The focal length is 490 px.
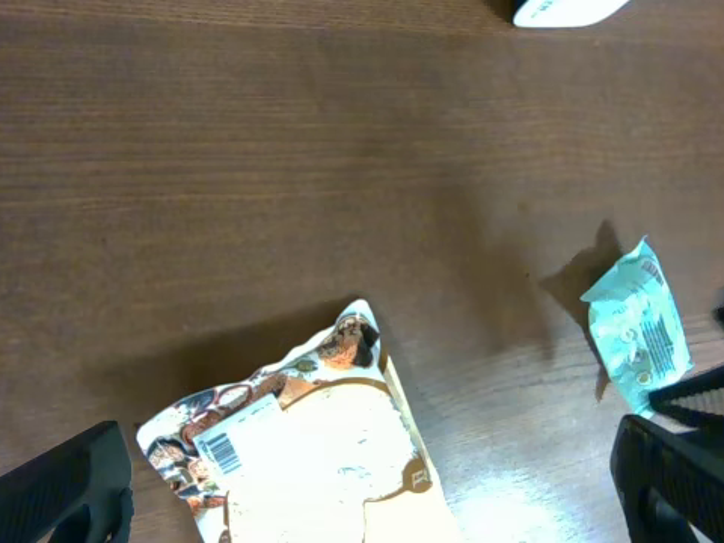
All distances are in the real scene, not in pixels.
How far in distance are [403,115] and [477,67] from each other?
0.234ft

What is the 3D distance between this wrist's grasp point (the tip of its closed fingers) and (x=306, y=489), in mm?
227

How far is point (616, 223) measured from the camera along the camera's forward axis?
1.307 feet

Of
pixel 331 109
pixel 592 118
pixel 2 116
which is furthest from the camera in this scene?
pixel 592 118

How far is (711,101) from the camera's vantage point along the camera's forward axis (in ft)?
1.42

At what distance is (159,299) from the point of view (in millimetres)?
288

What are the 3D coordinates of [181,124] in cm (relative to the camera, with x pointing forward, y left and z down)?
(28.9, 10.6, -8.6)

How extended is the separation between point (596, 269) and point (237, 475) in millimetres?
309

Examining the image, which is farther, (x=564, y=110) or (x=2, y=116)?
(x=564, y=110)

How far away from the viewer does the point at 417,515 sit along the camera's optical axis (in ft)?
1.05

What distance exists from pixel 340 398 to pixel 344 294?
67 millimetres

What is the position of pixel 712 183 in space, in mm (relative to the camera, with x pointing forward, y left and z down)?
(434, -320, -81)

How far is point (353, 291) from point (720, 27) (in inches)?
16.55

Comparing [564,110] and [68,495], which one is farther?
[564,110]

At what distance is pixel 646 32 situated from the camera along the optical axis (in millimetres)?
404

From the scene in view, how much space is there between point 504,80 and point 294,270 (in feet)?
0.69

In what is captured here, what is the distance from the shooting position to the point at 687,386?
31.9 centimetres

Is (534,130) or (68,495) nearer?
(68,495)

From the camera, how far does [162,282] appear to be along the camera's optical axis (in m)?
0.29

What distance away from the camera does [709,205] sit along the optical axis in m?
0.43

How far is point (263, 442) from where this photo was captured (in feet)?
0.92

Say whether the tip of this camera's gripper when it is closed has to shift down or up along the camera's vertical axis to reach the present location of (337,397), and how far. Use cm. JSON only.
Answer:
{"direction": "down", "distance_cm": 4.3}

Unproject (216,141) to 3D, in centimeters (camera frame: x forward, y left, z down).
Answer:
(29.6, 8.7, -7.8)

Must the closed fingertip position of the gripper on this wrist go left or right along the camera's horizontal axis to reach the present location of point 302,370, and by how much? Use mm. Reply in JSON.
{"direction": "left", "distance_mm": 37}

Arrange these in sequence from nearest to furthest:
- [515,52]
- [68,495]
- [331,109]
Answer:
1. [68,495]
2. [331,109]
3. [515,52]

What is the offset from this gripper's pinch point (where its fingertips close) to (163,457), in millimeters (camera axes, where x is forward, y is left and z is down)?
(171, 109, 67)

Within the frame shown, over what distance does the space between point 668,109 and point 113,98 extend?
1.414 feet
